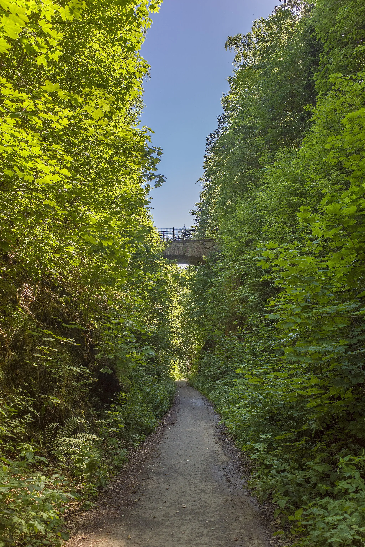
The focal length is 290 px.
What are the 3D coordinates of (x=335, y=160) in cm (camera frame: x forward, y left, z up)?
(604, -315, 232)

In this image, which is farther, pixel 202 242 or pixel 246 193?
pixel 202 242

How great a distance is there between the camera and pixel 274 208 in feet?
38.0

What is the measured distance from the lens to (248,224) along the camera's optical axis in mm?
14703

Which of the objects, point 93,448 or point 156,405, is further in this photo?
point 156,405

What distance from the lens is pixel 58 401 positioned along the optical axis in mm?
5055

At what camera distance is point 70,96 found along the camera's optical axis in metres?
4.53

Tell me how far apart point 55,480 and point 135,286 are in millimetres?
4966

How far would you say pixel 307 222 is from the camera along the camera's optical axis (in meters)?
3.97

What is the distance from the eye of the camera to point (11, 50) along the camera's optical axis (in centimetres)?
507

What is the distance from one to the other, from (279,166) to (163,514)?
41.0 feet

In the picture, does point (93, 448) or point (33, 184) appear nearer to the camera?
point (33, 184)

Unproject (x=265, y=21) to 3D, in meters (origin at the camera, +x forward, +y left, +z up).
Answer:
(20.69, -5.89, 17.79)

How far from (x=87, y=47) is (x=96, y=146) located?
2464mm

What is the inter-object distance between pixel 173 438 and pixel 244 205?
11316 mm

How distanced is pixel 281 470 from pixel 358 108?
380 inches

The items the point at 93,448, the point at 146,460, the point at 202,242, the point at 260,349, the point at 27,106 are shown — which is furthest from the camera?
the point at 202,242

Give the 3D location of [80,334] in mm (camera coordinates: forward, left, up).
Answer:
(7246, 2529, -1503)

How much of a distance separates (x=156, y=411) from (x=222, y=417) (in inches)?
101

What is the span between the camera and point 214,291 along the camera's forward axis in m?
18.6

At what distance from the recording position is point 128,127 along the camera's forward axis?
7.32 metres

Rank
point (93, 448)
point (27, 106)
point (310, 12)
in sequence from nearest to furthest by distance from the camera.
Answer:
point (27, 106) < point (93, 448) < point (310, 12)

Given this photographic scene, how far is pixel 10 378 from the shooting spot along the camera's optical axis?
15.5ft
